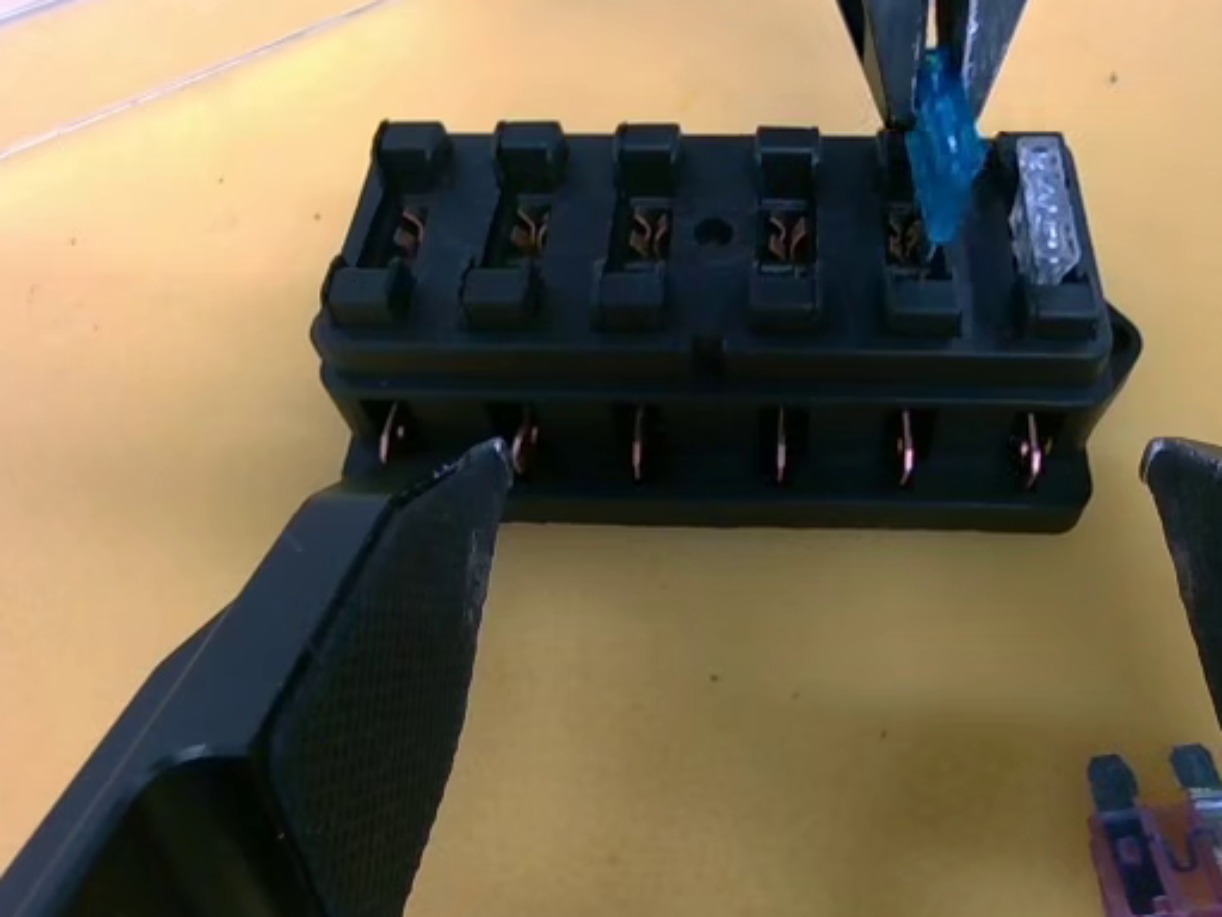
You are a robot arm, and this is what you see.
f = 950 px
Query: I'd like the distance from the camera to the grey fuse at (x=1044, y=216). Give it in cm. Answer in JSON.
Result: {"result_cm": 10.6}
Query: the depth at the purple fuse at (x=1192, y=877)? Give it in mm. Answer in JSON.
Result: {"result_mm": 91}
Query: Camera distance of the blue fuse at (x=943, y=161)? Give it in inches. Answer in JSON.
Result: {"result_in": 3.8}
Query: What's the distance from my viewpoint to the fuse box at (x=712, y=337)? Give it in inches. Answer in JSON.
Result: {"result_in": 4.0}
